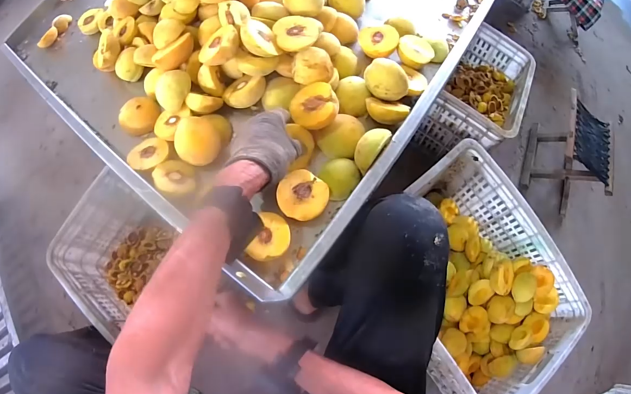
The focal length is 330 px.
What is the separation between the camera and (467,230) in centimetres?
76.6

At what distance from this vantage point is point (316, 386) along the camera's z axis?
37.2cm

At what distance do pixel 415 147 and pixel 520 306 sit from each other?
53.7 cm

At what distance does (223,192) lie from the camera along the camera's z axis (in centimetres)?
34.4

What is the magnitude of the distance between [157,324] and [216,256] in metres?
0.096

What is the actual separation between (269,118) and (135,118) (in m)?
0.267

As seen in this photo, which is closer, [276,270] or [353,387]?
[353,387]

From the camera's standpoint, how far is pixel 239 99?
49.2 centimetres

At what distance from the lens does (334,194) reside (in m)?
0.471

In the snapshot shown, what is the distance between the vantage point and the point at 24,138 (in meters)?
0.966

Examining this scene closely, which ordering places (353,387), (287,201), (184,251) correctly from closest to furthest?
(184,251)
(353,387)
(287,201)

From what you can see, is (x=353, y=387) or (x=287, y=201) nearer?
(x=353, y=387)

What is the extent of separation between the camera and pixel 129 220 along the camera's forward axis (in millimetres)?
806

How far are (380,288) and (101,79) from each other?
661 millimetres

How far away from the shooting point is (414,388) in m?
0.403

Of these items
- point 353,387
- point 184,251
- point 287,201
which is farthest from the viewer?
point 287,201

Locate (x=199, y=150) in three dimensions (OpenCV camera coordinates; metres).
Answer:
(-0.167, -0.069, 0.463)

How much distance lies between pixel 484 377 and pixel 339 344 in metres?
0.539

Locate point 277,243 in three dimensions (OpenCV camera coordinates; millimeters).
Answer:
(-49, 61, 433)

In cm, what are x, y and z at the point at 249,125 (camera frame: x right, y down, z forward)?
(-8.1, -9.0, 40.6)

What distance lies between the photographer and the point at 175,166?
0.469 meters

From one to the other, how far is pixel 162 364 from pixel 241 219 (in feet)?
0.575
